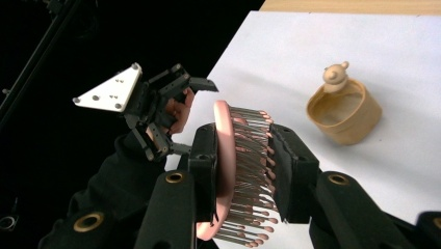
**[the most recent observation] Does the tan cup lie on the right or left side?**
right

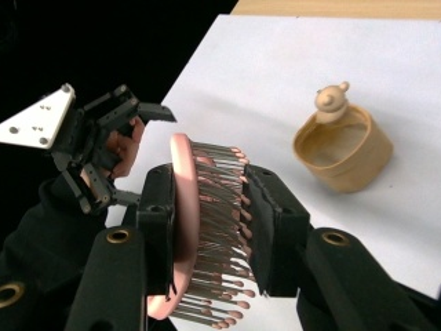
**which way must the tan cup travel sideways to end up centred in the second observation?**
left

